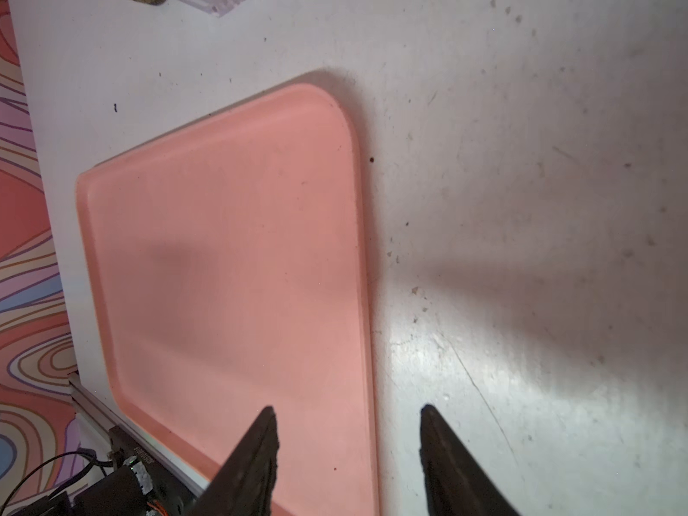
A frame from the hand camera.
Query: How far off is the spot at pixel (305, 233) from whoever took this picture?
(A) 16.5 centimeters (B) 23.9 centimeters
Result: (A)
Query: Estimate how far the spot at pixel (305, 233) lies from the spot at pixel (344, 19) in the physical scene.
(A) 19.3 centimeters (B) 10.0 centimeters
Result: (B)
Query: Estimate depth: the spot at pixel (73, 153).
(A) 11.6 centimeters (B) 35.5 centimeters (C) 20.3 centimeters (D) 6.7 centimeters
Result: (B)
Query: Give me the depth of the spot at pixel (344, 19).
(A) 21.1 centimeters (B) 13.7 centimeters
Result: (B)
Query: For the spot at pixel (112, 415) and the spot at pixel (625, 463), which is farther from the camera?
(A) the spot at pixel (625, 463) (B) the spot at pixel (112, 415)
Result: (B)
